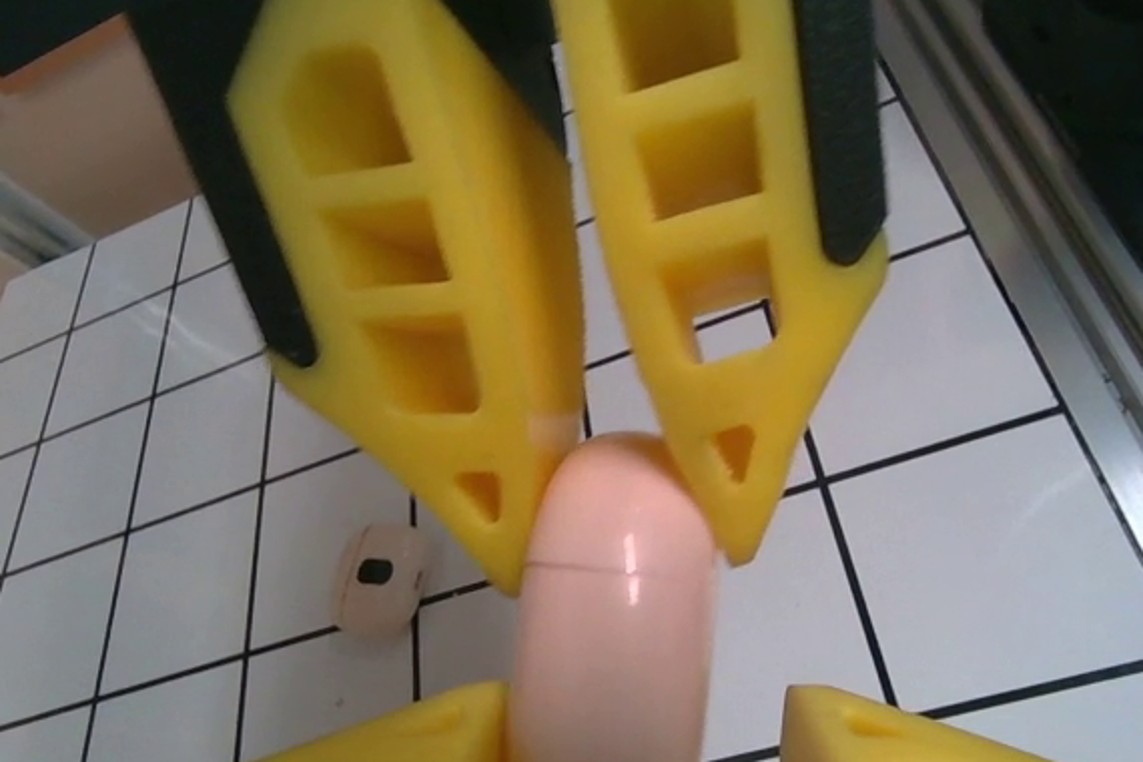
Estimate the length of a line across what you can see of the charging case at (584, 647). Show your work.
True span ~ 2.0 cm
Opposite edges: (516, 641), (711, 660)
Apparent span = sqrt((711 - 516)**2 + (660 - 641)**2) = 196 px
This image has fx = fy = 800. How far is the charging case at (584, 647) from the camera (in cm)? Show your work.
Depth = focal length * true span / apparent span = 800 * 2.0 / 196 = 8.2 cm
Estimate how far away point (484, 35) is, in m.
0.088
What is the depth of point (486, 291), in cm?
7.6
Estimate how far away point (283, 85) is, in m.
0.070
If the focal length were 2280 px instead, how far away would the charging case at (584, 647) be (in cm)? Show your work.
Depth = focal length * true span / apparent span = 2280 * 2.0 / 196 = 23.3 cm
